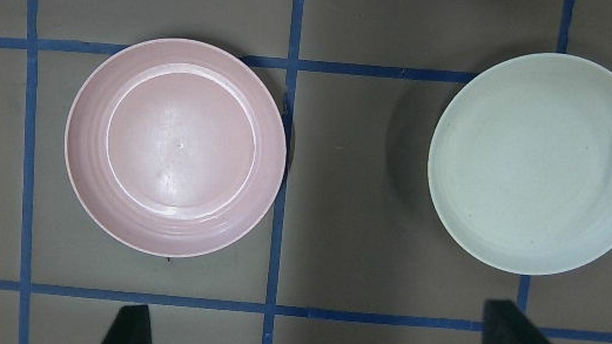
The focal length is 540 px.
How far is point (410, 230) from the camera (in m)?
0.522
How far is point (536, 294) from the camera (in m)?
0.527
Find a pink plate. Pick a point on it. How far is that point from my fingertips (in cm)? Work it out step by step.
Where the fingertips would meet: at (313, 314), depth ≈ 16.0 cm
Pink plate: at (175, 146), depth ≈ 51.6 cm
Ahead = object depth − fingertip depth = 51.6 − 16.0 = 35.6 cm
Right of the fingertips ≈ -10.3 cm
Down from the fingertips ≈ -3.2 cm
Total distance = √(ahead² + right² + down²) = √(35.6² + (-10.3)² + (-3.2)²) = 37.2 cm
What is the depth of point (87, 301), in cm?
54.1
